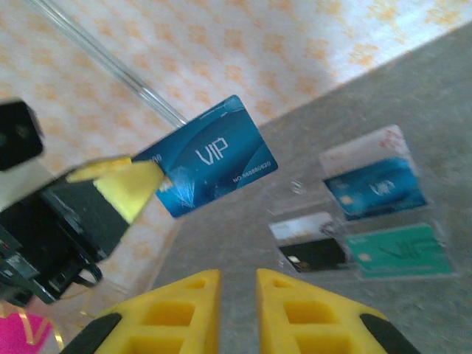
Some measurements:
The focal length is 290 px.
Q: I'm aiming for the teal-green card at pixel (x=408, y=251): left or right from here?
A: That's right.
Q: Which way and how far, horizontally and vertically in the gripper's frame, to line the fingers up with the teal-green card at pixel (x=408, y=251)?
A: To line the gripper up with the teal-green card at pixel (x=408, y=251) in its own frame, it should move 170 mm right and 122 mm down.
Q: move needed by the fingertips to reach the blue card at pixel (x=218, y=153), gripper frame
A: Should be 13 mm left, 5 mm up and 101 mm forward.
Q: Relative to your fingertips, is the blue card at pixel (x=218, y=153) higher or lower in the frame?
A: The blue card at pixel (x=218, y=153) is higher in the frame.
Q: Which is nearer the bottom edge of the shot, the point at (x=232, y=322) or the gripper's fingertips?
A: The point at (x=232, y=322) is nearer the bottom of the shot than the gripper's fingertips.
